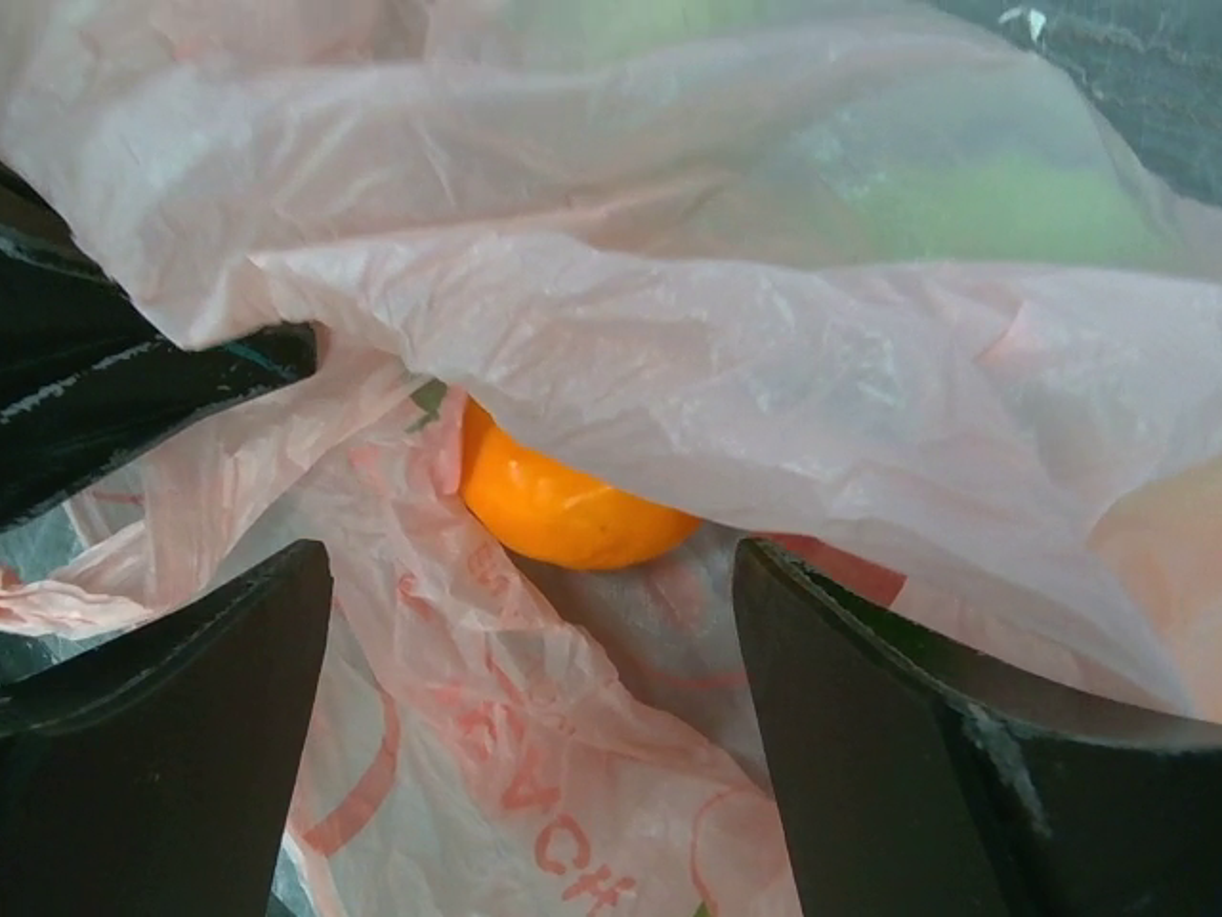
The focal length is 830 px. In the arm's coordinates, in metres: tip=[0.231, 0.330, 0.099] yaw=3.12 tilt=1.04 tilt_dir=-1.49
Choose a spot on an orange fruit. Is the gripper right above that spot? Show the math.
Orange fruit: at (573, 524)
Spot straight below the gripper: (572, 562)
Error right in the picture ≈ 0.002 m
Error up in the picture ≈ 0.009 m
Picture right, in the arm's axes = (cos(yaw), sin(yaw)) = (cos(3.12), sin(3.12)) = (-1.000, 0.022)
Picture up, in the arm's axes = (-sin(yaw), cos(yaw)) = (-0.022, -1.000)
Move = error right * picture right + error up * picture up = 0.002 * (-1.000, 0.022) + 0.009 * (-0.022, -1.000) = (-0.002, -0.009) m
Goal = tip + move = (0.231, 0.330) + (-0.002, -0.009) = (0.229, 0.321) m
Length of the move = sqrt((-0.002)^2 + (-0.009)^2) = 0.009 m
Lined up (within 0.02 m)? 0.009 < 0.02, so yes
